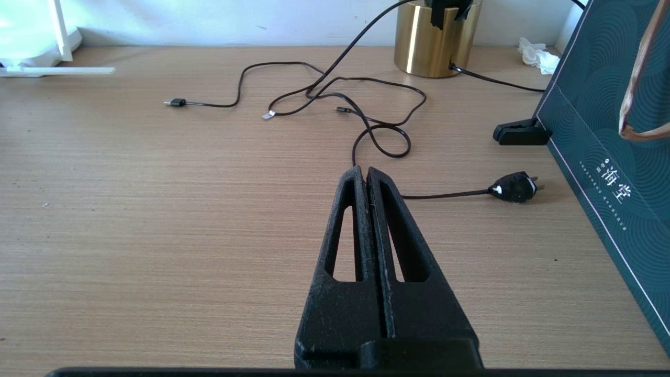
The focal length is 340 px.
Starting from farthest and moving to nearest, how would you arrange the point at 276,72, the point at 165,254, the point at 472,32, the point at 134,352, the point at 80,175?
the point at 276,72 > the point at 472,32 > the point at 80,175 > the point at 165,254 > the point at 134,352

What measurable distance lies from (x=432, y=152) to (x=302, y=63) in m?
0.294

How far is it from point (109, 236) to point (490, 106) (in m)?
0.512

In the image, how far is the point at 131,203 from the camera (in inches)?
14.76

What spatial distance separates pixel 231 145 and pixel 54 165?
0.723 ft

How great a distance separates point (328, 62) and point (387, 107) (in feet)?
0.533

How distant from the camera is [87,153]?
433mm

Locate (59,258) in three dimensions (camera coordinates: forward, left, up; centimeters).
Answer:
(32.8, 27.3, -6.8)

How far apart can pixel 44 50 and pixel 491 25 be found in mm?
763

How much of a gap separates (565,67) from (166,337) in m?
0.513

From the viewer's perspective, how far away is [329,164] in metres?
0.415

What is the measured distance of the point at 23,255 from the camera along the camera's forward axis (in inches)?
13.04

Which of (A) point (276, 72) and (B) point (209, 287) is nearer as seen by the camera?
(B) point (209, 287)

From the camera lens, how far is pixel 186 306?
0.965ft

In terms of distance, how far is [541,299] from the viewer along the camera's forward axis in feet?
0.987

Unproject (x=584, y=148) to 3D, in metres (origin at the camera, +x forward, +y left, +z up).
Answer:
(0.372, -0.276, 0.046)

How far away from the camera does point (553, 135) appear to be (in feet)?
1.407

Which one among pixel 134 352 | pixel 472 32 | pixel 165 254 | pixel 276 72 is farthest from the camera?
pixel 276 72

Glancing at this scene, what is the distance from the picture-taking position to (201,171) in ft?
1.341

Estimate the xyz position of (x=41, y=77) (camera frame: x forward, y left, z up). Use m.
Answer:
(0.562, 0.498, 0.190)

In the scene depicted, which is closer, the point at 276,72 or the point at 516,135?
the point at 516,135

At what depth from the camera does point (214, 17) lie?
0.597 metres

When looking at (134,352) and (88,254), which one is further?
(88,254)
